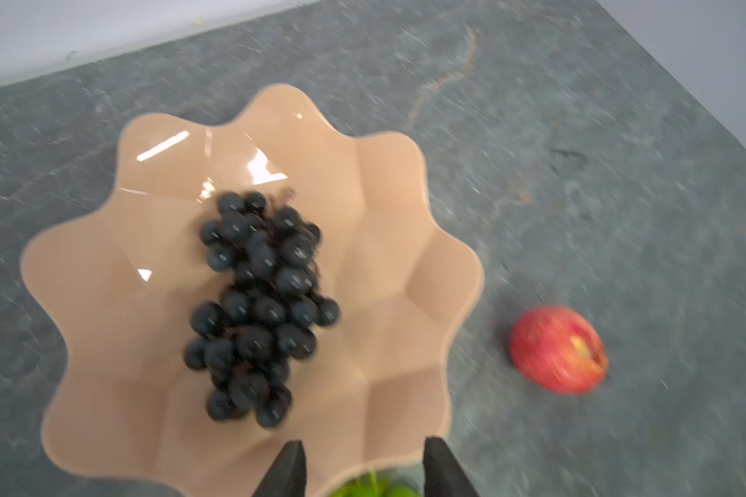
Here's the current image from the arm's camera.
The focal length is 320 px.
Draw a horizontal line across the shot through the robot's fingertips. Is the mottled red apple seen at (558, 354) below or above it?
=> above
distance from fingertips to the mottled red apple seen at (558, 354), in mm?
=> 179mm
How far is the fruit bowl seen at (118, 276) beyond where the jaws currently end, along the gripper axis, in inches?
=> 4.8in
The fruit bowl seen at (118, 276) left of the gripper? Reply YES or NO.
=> YES
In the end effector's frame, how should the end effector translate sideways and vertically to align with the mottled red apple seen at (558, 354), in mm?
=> right: 136mm; down: 49mm
